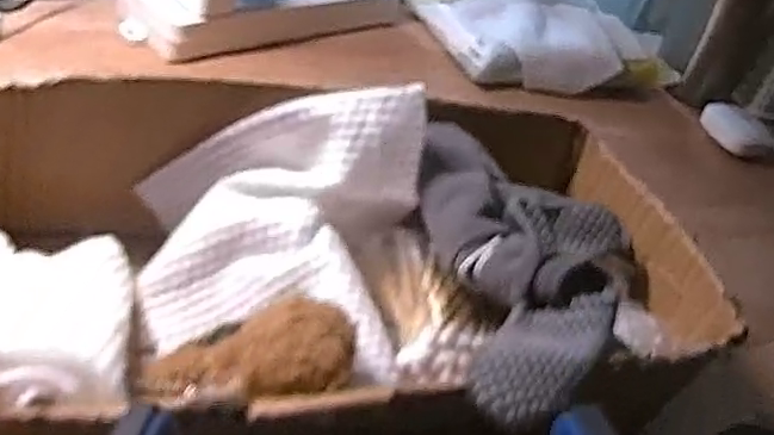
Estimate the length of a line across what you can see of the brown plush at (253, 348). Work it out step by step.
Real size ≈ 5.2 cm
Endpoints: (161, 357), (354, 340)
Apparent size = √((354 − 161)² + (357 − 340)²) = 194 px
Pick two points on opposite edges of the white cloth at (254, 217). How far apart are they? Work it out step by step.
Real size ≈ 8.6 cm
Endpoints: (147, 204), (376, 232)
Apparent size = √((376 − 147)² + (232 − 204)²) = 231 px
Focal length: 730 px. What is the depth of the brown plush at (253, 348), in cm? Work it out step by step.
Distance = focal length × real size / apparent size = 730 × 5.2 / 194 = 19.6 cm
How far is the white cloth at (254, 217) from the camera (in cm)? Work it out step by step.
Distance = focal length × real size / apparent size = 730 × 8.6 / 231 = 27.2 cm
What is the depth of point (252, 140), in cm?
26.1
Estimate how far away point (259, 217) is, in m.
0.256
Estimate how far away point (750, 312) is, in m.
0.363
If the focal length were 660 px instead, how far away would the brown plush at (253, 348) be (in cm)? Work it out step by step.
Distance = focal length × real size / apparent size = 660 × 5.2 / 194 = 17.7 cm
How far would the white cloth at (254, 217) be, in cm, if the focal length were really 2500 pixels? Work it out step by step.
Distance = focal length × real size / apparent size = 2500 × 8.6 / 231 = 93.1 cm
